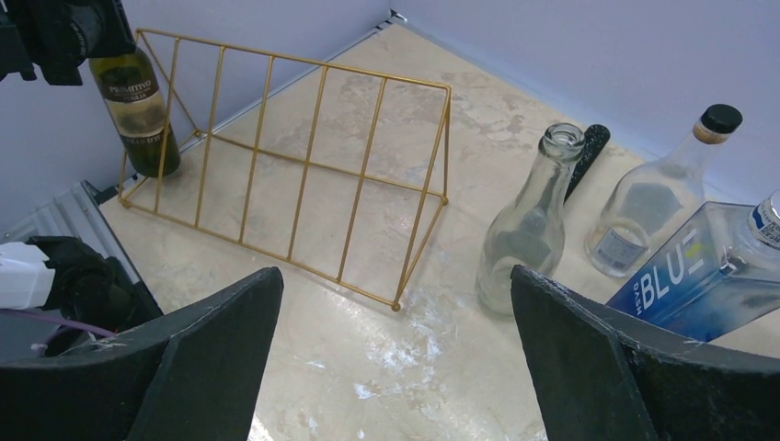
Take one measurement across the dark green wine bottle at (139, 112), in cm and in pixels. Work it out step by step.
True size: about 7.2 cm
Edge pixels: (114, 124), (164, 102)
Apparent size = sqrt((164 - 114)^2 + (124 - 102)^2) = 55 px
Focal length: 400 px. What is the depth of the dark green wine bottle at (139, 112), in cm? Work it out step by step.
Depth = focal length * true size / apparent size = 400 * 7.2 / 55 = 52.4 cm
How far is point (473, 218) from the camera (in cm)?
60.8
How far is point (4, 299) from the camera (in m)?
0.41
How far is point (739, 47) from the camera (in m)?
0.49
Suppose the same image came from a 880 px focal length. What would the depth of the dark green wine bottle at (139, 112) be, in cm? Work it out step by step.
Depth = focal length * true size / apparent size = 880 * 7.2 / 55 = 115.2 cm
